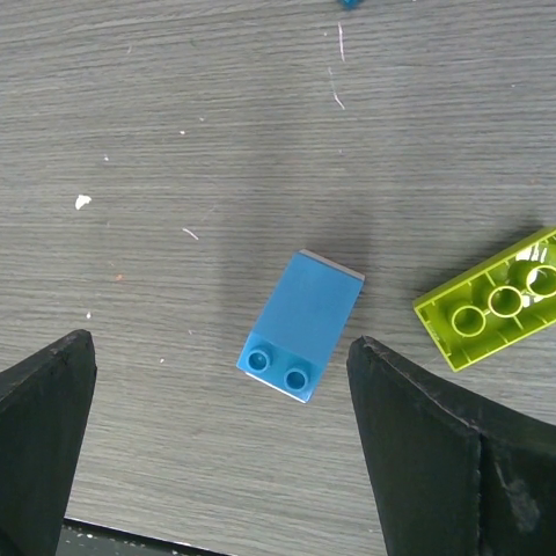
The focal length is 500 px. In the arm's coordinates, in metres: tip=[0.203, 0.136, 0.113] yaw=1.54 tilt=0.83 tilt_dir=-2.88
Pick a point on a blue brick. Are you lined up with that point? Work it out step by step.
Blue brick: at (289, 348)
Where the gripper would land if it went straight down: (258, 320)
Gap right in the image ≈ 0.013 m
Gap up in the image ≈ -0.010 m
Image right, in the arm's axes = (cos(yaw), sin(yaw)) = (cos(1.54), sin(1.54)) = (0.031, 1.000)
Image up, in the arm's axes = (-sin(yaw), cos(yaw)) = (-1.000, 0.031)
Move = gap right * image right + gap up * image up = 0.013 * (0.031, 1.000) + (-0.010) * (-1.000, 0.031) = (0.010, 0.013) m
Goal = tip + move = (0.203, 0.136) + (0.010, 0.013) = (0.213, 0.149) m
Length of the move = sqrt(0.010^2 + 0.013^2) = 0.016 m
Lined up (within 0.02 m)? 0.016 < 0.02, so yes
